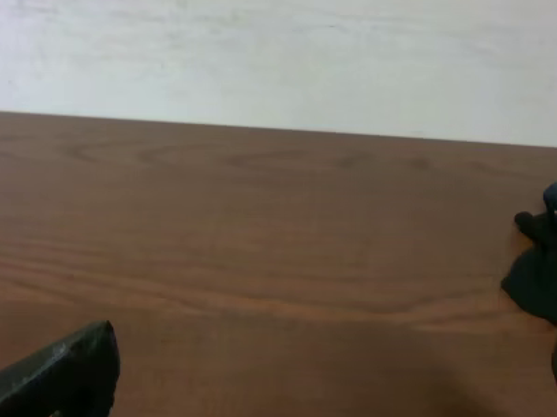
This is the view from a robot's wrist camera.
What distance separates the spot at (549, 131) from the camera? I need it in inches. Around 21.7 in.
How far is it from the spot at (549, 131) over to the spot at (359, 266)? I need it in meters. Looks like 0.376 m.
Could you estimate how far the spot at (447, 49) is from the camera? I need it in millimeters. It's about 517 mm away.
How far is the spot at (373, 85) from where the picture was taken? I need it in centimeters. About 55.4 cm from the camera.
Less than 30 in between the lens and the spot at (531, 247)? Yes.
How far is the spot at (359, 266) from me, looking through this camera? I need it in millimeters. I'd say 372 mm.
